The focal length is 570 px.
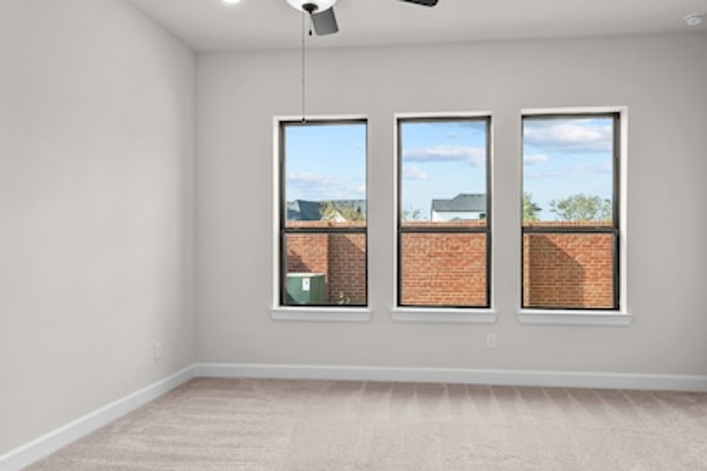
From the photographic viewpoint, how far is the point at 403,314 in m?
4.82

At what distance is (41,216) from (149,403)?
5.59 ft

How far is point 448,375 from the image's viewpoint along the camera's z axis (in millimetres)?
4723

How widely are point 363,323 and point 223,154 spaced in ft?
6.28

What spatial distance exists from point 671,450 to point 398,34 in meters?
3.51

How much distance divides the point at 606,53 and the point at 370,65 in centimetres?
194

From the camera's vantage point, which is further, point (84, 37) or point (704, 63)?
point (704, 63)

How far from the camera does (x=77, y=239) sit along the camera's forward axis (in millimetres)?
3624

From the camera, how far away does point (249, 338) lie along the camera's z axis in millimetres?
5068

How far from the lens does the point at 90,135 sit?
3.75 metres

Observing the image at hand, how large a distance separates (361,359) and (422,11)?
2.82 m

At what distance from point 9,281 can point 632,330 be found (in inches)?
169

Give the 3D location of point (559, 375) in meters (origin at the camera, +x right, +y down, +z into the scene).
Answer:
(1.69, 1.15, 4.55)

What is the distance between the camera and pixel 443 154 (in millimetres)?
4959

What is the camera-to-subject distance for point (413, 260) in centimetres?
498

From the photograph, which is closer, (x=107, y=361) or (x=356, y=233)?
(x=107, y=361)

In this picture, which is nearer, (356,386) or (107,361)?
(107,361)

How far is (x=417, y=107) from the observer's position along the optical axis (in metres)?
4.84

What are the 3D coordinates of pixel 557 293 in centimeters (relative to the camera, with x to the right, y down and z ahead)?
(174, 49, 472)

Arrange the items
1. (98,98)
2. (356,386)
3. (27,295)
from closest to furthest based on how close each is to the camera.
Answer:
(27,295) < (98,98) < (356,386)

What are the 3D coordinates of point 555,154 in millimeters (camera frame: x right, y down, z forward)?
(1731, -684, 4774)

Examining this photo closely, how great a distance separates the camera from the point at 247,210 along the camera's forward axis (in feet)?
16.7

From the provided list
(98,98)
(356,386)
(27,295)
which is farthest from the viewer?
(356,386)
